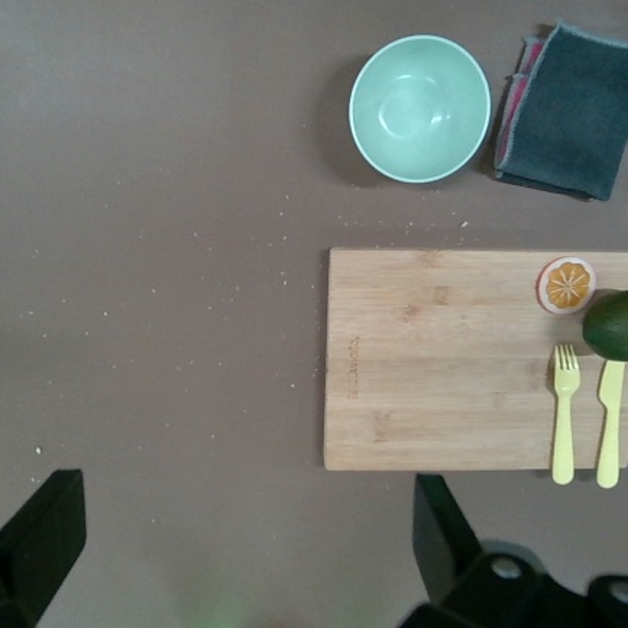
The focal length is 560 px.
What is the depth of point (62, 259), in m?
0.550
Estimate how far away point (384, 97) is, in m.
0.501
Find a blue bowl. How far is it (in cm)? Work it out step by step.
Location: (421, 93)
Edges: (419, 36), (419, 181)
Apparent size = 181 − 36 = 145 px
Real size ≈ 12.0 cm
Depth = focal length × real size / apparent size = 560 × 12.0 / 145 = 46.3 cm
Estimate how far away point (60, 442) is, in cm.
59.7
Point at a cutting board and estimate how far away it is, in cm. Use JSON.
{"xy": [440, 334], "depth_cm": 55.7}
